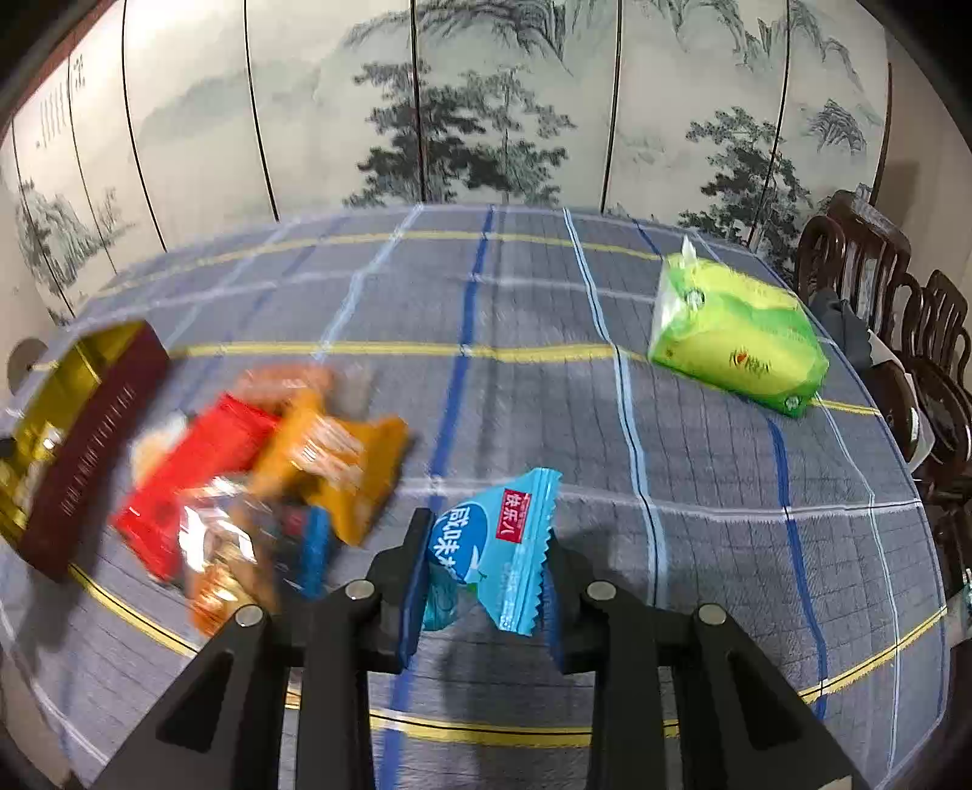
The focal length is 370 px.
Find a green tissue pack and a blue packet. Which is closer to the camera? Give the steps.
Green tissue pack: pixel (735, 346), depth ≈ 19.7 cm
Blue packet: pixel (496, 547), depth ≈ 9.5 cm
Depths: 9.5 < 19.7
Closer to the camera: blue packet
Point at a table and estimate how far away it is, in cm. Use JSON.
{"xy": [729, 486], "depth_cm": 17.5}
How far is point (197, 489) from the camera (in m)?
0.13
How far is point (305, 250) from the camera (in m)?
0.39
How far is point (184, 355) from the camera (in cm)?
26.2
